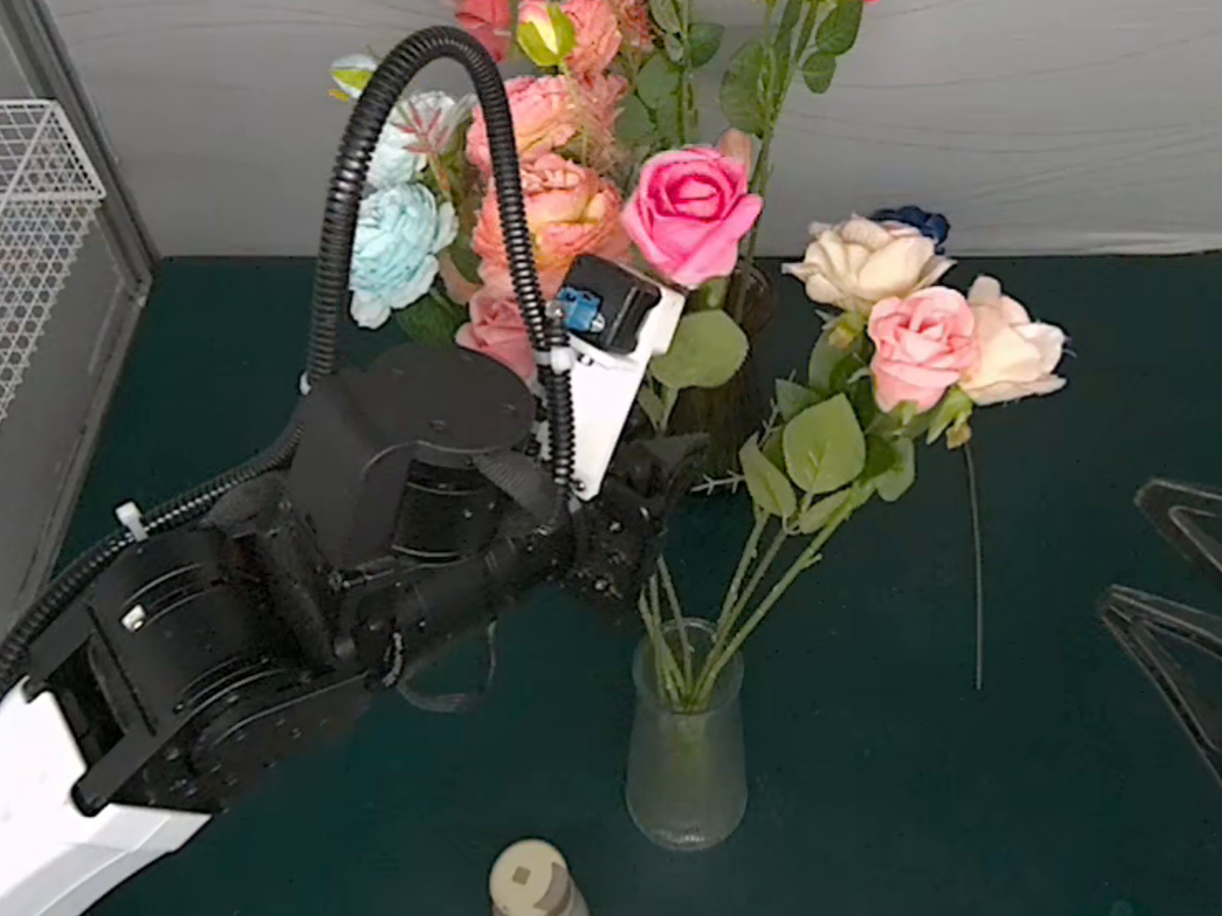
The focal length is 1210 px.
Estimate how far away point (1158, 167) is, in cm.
119.5
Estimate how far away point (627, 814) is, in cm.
87.8
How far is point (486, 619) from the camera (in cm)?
44.8
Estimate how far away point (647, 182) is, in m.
0.480
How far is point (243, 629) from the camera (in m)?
0.403
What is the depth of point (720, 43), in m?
0.845
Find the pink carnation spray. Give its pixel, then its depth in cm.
(607, 17), 80.2 cm
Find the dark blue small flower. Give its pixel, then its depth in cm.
(906, 214), 122.9 cm
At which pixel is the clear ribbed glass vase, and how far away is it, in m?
(685, 787), 0.880 m
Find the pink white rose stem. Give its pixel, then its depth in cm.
(921, 338), 59.1 cm
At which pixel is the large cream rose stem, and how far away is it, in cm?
(1016, 357), 61.6 cm
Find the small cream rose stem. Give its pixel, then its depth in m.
(849, 265), 0.652 m
